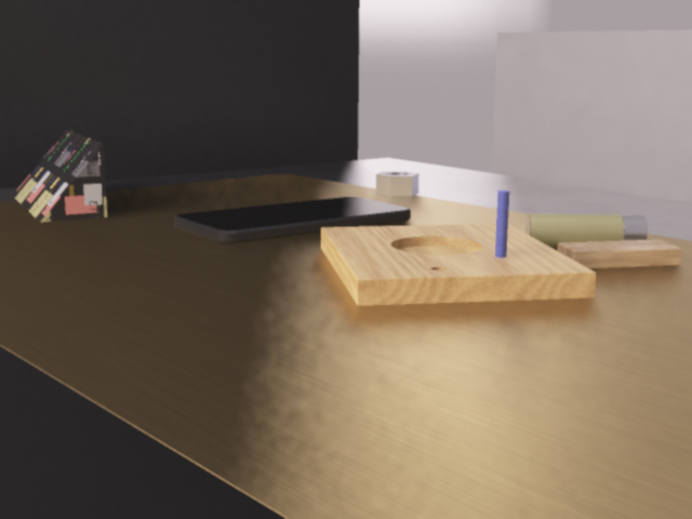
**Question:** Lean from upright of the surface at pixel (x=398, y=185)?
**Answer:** about 0 degrees

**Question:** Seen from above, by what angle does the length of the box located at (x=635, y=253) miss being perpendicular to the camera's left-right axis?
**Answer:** about 79 degrees

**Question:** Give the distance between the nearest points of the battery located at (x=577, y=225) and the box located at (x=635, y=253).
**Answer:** about 12 mm

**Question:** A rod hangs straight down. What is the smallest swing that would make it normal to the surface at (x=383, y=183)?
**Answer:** about 90 degrees

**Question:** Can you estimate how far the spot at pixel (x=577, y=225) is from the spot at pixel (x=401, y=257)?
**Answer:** about 137 mm

